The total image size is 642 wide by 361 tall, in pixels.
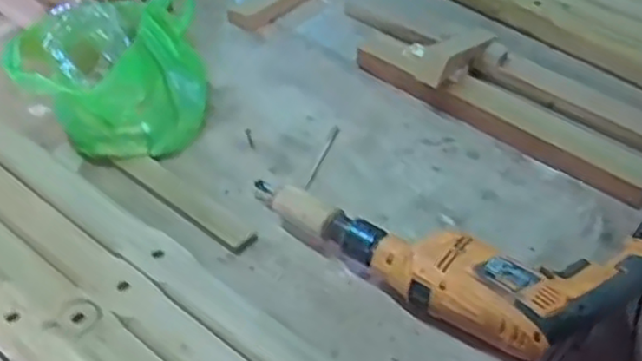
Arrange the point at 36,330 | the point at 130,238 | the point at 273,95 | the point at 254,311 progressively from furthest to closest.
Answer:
the point at 273,95 → the point at 130,238 → the point at 254,311 → the point at 36,330

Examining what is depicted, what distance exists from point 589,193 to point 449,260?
232mm

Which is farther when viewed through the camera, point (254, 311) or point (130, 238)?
point (130, 238)

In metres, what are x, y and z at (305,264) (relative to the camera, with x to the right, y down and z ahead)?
(-0.015, 0.088, 0.708)

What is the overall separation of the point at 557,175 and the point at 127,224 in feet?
1.569

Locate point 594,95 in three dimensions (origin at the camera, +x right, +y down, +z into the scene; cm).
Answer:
(34.9, -10.9, 84.8)

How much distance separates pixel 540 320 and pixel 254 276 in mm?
287

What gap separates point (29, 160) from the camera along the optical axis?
77.2cm

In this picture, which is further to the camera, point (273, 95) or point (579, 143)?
point (273, 95)

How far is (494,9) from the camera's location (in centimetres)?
98.2

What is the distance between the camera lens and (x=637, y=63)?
0.869 m

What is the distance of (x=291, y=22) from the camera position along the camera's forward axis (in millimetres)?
1027

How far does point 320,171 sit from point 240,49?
24.5 centimetres

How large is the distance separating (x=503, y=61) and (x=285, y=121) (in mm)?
293

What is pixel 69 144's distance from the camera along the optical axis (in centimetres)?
83.5

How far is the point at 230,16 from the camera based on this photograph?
1.024 metres

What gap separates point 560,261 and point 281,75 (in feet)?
1.444

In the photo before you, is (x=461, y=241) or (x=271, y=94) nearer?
(x=461, y=241)

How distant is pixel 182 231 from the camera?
0.737 meters

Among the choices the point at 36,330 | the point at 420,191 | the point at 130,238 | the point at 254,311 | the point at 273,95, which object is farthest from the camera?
the point at 273,95

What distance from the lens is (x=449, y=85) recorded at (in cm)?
83.9

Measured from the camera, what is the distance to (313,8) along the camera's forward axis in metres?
1.053

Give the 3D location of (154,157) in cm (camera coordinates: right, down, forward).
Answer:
(-19.4, -2.6, 81.8)
